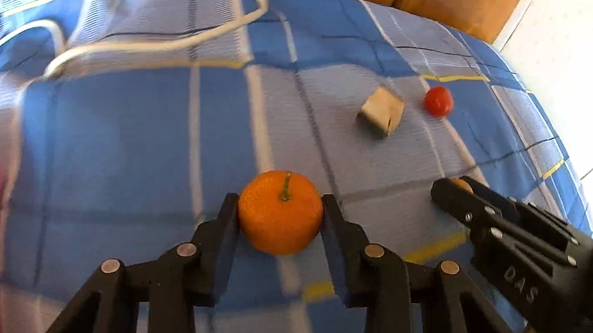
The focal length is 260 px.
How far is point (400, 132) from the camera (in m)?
0.179
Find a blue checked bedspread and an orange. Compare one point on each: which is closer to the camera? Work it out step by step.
Blue checked bedspread: pixel (134, 134), depth ≈ 13.0 cm
Orange: pixel (277, 227), depth ≈ 9.4 cm
Comparison: 9.4 < 13.0
Answer: orange
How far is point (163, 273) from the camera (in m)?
0.063
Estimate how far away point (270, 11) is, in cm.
21.6
